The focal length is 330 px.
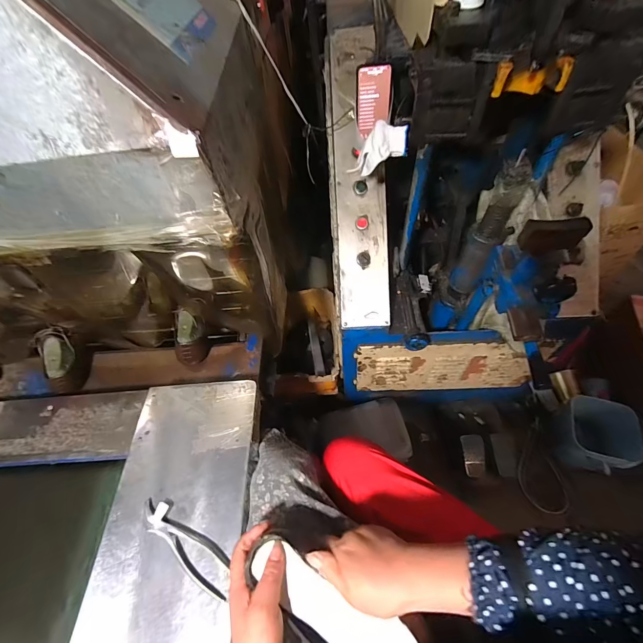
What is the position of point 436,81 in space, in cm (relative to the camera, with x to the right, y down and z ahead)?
(19.3, -40.5, 55.7)

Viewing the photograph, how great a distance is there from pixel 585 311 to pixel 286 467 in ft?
2.87

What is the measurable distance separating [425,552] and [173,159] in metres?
0.54

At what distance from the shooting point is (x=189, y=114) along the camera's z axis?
402mm

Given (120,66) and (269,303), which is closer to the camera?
(120,66)

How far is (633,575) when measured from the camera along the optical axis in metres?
0.26

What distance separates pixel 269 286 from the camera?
69.9 centimetres

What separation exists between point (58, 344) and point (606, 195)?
5.268 ft

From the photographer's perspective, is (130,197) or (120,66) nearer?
(120,66)

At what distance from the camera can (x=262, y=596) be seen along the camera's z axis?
34.5 centimetres

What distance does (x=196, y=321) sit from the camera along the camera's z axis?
759mm

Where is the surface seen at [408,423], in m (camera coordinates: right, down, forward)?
(0.347, 0.407, 1.310)

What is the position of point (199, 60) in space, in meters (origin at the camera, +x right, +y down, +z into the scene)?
(-0.172, -0.369, 0.466)

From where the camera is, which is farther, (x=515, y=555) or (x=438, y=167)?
(x=438, y=167)

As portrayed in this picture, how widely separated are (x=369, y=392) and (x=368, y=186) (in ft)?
2.35

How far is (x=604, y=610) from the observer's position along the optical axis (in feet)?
0.87

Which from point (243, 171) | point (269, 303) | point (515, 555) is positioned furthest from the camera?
point (269, 303)

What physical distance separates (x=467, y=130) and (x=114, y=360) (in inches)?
37.44

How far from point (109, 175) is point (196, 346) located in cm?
41.2

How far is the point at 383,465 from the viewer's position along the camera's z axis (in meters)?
0.55

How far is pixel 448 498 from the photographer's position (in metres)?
0.51

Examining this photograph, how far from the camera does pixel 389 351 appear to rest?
0.95 m

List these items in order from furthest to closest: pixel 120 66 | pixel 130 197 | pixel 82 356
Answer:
pixel 82 356, pixel 130 197, pixel 120 66
